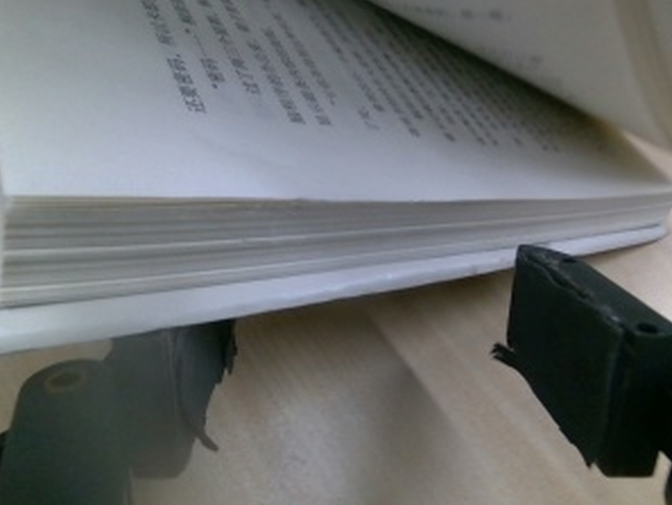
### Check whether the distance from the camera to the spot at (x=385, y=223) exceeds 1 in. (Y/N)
Y

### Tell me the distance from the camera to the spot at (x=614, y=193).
5.8 in

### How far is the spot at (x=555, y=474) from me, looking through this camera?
5.1 in

